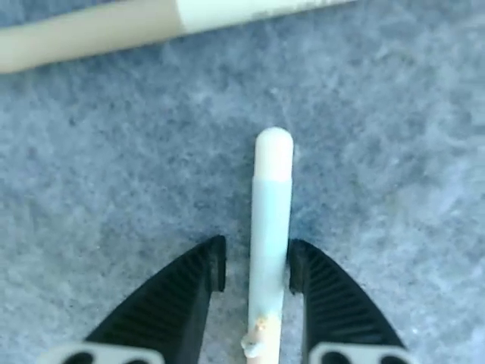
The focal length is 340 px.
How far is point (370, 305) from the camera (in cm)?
9.2
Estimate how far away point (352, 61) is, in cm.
11.1
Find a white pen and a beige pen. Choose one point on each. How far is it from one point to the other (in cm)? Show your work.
White pen: at (271, 205), depth: about 12.2 cm
Beige pen: at (98, 30), depth: about 10.5 cm
Gap in the image plane: about 7.6 cm
Depth gap = 12.2 - 10.5 = 1.7 cm
Distance = sqrt(gap in the image plane^2 + depth gap^2) = sqrt(7.6^2 + 1.7^2) = 7.8 cm
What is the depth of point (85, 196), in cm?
13.1
